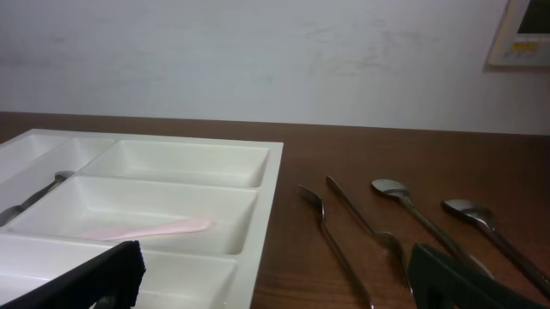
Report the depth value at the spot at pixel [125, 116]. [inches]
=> 26.0 inches
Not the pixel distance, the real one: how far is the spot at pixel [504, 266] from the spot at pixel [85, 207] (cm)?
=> 50.2 centimeters
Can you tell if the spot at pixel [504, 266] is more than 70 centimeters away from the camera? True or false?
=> False
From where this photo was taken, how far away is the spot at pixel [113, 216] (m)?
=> 0.359 meters
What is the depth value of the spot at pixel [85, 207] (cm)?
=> 36.6 centimeters
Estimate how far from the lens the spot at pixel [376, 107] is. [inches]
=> 22.6 inches
